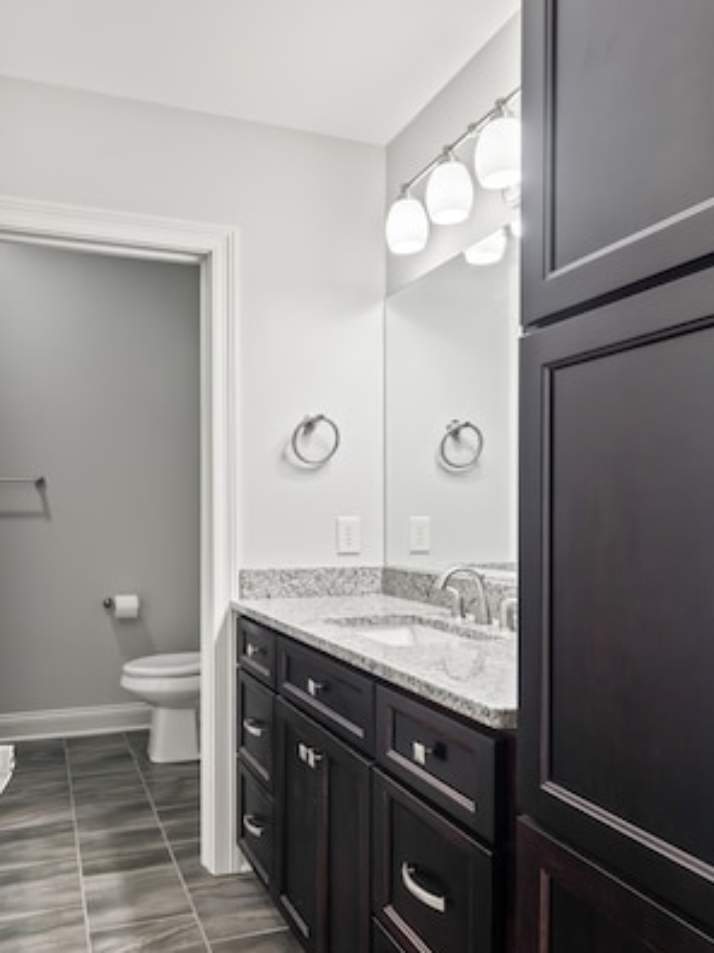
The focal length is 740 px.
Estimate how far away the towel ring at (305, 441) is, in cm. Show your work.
Endpoints: (314, 414), (314, 470)
Physical size ≈ 19.8 cm
Size in the image = 470 - 414 = 56 px
Depth = focal length × physical size / size in the image = 740 × 19.8 / 56 = 261.6 cm
